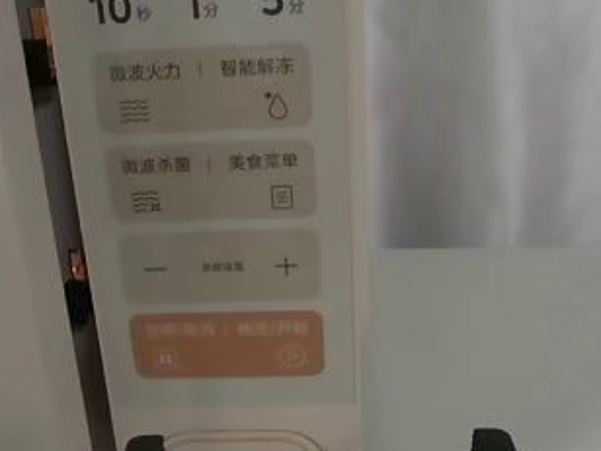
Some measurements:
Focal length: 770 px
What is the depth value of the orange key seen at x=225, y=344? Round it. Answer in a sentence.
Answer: In this image, the depth of the orange key seen at x=225, y=344 is roughly 0.24 metres.
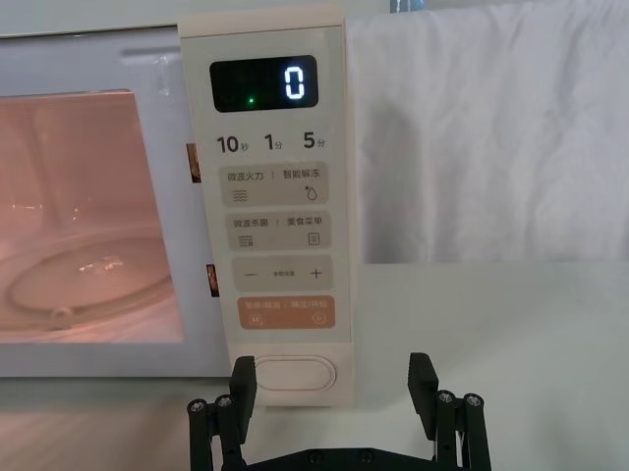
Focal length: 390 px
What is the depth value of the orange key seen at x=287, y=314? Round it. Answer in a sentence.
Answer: In this image, the depth of the orange key seen at x=287, y=314 is roughly 0.24 metres.
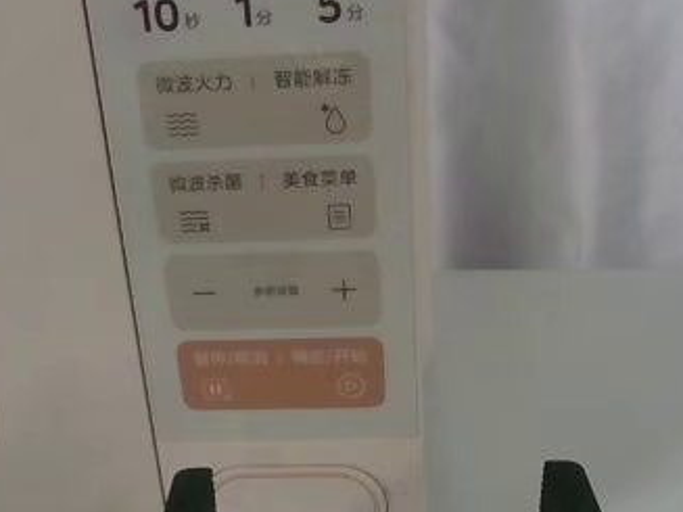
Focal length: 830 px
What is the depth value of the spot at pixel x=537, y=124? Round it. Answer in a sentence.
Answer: In this image, the depth of the spot at pixel x=537, y=124 is roughly 0.55 metres.
